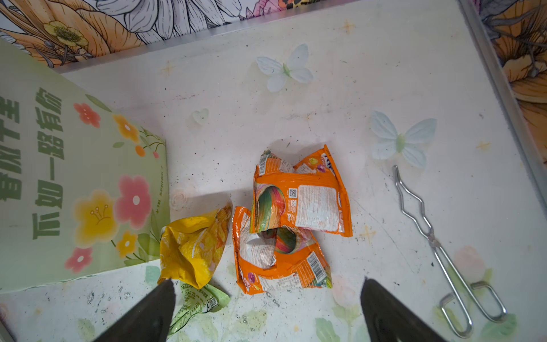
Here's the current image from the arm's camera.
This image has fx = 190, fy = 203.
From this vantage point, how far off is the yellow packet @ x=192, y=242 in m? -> 0.243 meters
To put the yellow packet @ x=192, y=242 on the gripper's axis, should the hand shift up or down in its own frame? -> Down
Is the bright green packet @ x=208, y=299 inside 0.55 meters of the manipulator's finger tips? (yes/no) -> Yes
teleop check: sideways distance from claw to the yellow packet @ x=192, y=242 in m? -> Left 0.093 meters
